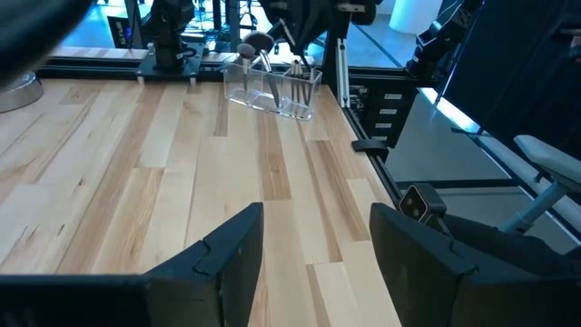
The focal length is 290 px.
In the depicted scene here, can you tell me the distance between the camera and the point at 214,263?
6.2cm

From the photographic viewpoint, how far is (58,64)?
633 millimetres

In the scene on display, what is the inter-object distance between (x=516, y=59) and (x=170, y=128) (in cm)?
231.6

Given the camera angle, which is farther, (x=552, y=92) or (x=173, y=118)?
(x=552, y=92)

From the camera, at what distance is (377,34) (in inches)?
147.89

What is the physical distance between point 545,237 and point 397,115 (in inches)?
56.25

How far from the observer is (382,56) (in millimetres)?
3276

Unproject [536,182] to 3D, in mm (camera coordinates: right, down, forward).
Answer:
(1576, 100, 1875)

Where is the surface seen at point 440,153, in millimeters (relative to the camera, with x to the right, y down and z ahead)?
(1046, -89, 2067)

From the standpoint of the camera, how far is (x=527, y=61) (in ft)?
6.13

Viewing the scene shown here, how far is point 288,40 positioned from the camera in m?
0.49

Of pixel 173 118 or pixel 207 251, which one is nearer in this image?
pixel 207 251

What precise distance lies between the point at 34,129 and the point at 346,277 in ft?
1.75

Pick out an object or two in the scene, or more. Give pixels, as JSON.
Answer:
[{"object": "clear holder", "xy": [273, 92]}]

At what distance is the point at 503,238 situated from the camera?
597 millimetres

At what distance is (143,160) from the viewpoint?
43.7 cm

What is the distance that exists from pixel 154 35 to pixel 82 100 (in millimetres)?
188

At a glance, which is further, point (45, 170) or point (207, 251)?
point (45, 170)
